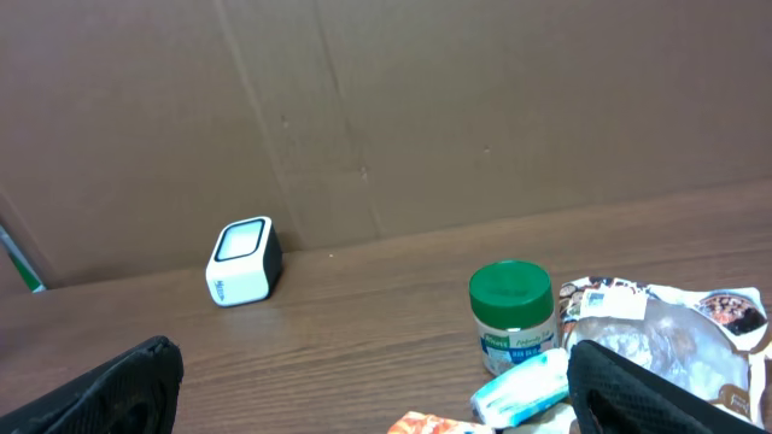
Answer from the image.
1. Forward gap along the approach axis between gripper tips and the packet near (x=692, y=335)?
About 15.8 centimetres.
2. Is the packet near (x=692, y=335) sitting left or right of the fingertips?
Right!
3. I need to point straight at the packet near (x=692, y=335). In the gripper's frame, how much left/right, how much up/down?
Right 23.2 centimetres; down 13.2 centimetres.
